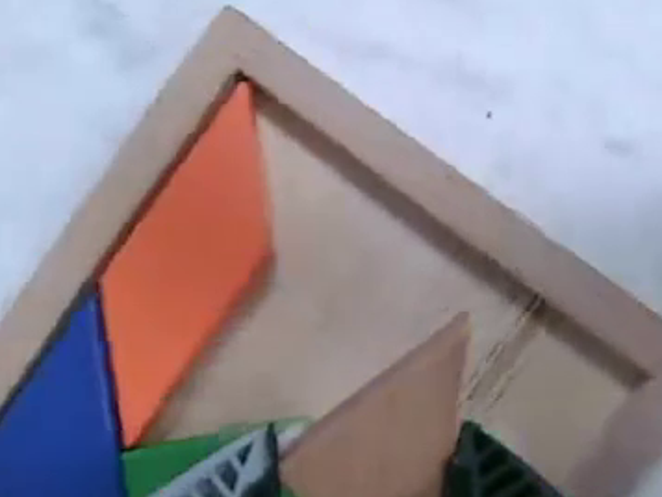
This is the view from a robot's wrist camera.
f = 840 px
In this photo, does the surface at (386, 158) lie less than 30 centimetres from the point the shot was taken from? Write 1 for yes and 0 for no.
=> 1
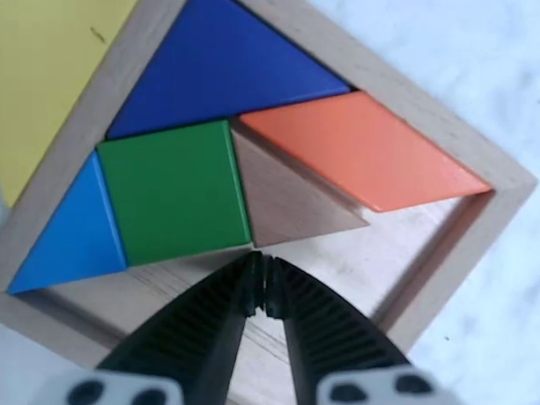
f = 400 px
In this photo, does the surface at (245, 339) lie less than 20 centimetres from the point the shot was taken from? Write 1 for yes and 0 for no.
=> 1
